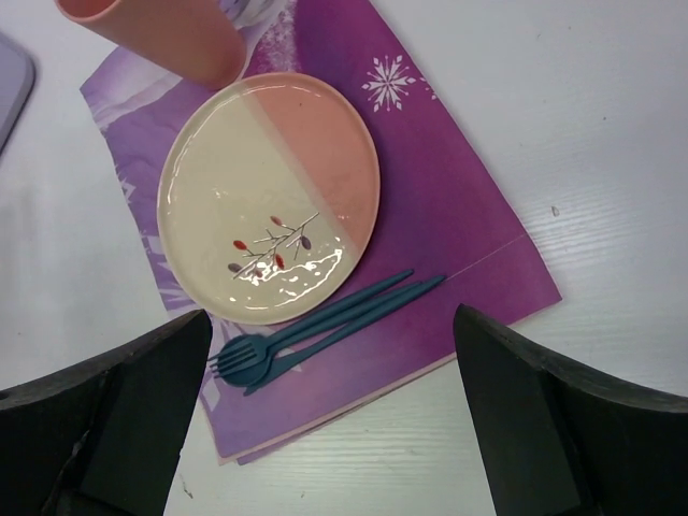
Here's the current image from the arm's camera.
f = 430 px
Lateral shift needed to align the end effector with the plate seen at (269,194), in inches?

left: 2.2

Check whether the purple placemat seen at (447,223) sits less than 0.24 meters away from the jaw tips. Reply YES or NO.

YES

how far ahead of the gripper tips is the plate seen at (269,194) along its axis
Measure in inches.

7.3

